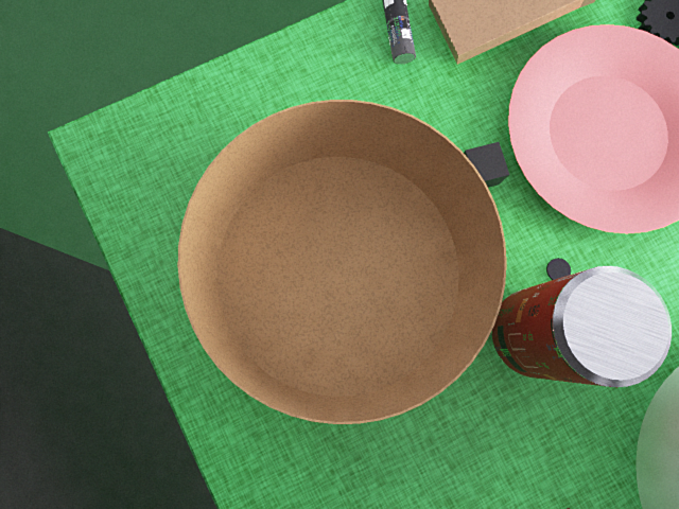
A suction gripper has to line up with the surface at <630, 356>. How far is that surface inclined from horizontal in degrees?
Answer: 0°.
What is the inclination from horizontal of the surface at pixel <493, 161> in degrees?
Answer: 0°.
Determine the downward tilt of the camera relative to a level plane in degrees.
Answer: 80°.
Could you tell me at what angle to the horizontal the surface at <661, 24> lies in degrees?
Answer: 0°.
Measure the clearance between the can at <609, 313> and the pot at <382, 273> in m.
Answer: 0.019 m.
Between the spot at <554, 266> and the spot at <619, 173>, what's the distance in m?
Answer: 0.092 m.
